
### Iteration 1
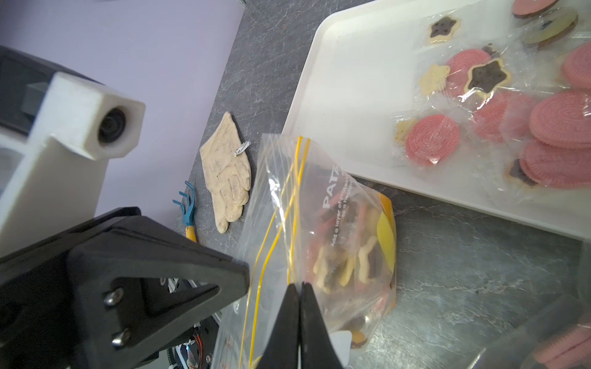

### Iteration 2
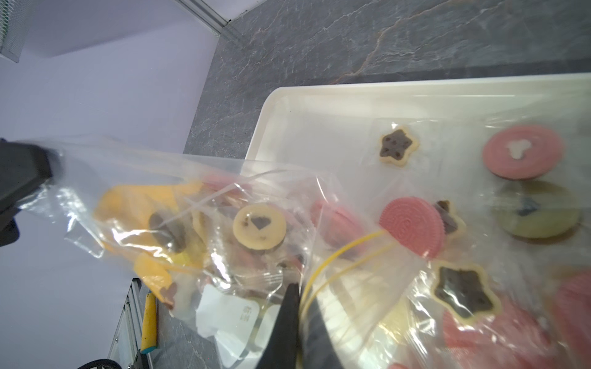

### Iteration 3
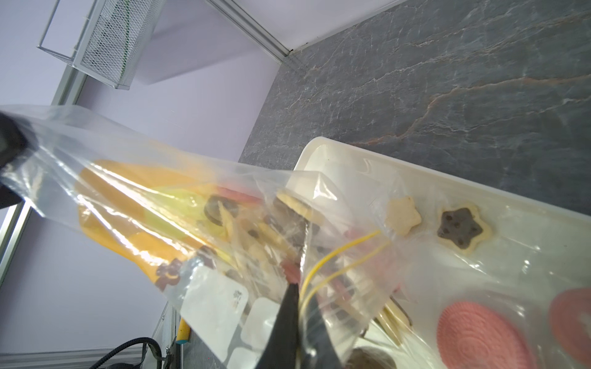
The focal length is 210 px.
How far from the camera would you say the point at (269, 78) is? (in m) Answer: 0.633
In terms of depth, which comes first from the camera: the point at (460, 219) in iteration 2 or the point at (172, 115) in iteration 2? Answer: point at (460, 219) in iteration 2
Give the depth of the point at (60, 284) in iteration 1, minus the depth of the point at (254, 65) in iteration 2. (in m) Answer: -0.296
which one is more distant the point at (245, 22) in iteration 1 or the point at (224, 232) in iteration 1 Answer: point at (245, 22) in iteration 1
